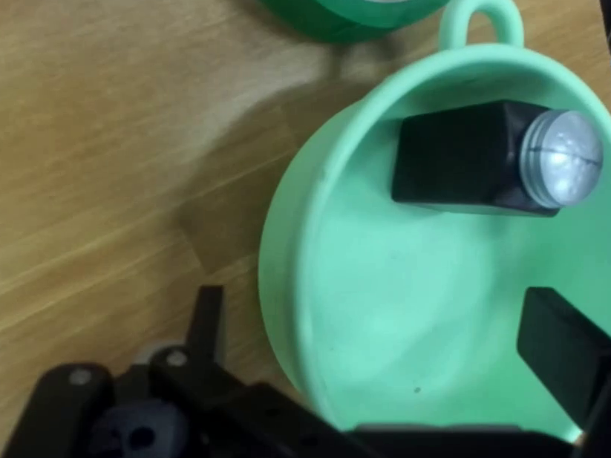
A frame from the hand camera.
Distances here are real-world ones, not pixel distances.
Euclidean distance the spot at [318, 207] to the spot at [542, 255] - 142 millimetres
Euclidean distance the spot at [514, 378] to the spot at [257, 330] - 118 millimetres
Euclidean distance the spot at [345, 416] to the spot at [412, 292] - 59 millimetres
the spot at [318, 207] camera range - 149 millimetres
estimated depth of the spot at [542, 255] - 248 millimetres
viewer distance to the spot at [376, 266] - 225 millimetres
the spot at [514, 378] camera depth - 240 millimetres
